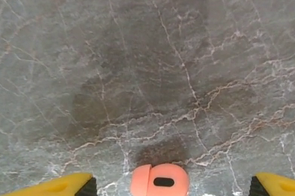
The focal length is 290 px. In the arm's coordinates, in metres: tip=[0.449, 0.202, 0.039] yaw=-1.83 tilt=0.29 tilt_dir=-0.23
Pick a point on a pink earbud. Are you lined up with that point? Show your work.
Pink earbud: pixel (159, 187)
Spot straight below the gripper: (173, 166)
Error right in the picture ≈ -0.005 m
Error up in the picture ≈ -0.007 m
Picture right, in the arm's axes = (cos(yaw), sin(yaw)) = (cos(-1.83), sin(-1.83)) = (-0.256, -0.967)
Picture up, in the arm's axes = (-sin(yaw), cos(yaw)) = (0.967, -0.256)
Move = error right * picture right + error up * picture up = -0.005 * (-0.256, -0.967) + (-0.007) * (0.967, -0.256) = (-0.005, 0.007) m
Goal = tip + move = (0.449, 0.202) + (-0.005, 0.007) = (0.444, 0.209) m
Length of the move = sqrt((-0.005)^2 + 0.007^2) = 0.009 m
Lined up (within 0.02 m)? 0.009 < 0.02, so yes
